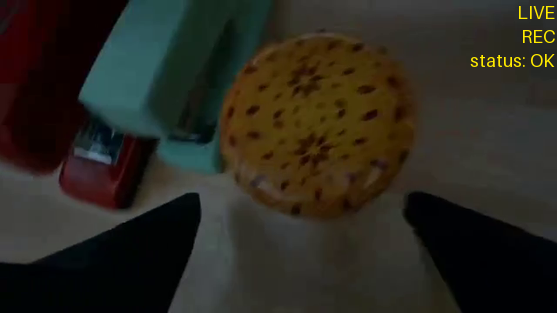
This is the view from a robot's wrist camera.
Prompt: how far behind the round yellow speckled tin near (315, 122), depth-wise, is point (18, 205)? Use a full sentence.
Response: The additional distance from the camera to point (18, 205), beyond the round yellow speckled tin near (315, 122), is 7.7 cm.

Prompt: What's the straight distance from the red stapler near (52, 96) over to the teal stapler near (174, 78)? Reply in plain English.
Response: Straight-line distance, the red stapler near (52, 96) to the teal stapler near (174, 78): 4.8 cm.

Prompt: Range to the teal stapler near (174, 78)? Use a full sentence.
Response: Measured from the camera, the teal stapler near (174, 78) is 9.8 cm away.

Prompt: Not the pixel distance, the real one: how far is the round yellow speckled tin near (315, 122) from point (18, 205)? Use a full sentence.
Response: The actual distance between the round yellow speckled tin near (315, 122) and point (18, 205) is close to 18.8 cm.

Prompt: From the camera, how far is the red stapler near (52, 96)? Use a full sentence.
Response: The image puts the red stapler near (52, 96) at a depth of 10.4 cm.

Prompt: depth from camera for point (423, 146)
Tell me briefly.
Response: The camera sees point (423, 146) at a depth of 11.7 cm.

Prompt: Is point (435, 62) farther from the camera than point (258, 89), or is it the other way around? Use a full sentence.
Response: Measured from the camera, the farther of point (435, 62) and point (258, 89) is point (435, 62).

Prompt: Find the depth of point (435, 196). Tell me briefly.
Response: The z-distance from the camera to point (435, 196) is 10.2 cm.

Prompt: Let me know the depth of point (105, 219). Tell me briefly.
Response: The scene depth at point (105, 219) is 14.8 cm.

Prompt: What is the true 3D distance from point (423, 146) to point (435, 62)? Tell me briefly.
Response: The distance from point (423, 146) to point (435, 62) is 3.9 cm.

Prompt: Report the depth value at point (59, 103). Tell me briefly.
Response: Point (59, 103) lies at roughly 10.6 cm from the camera.

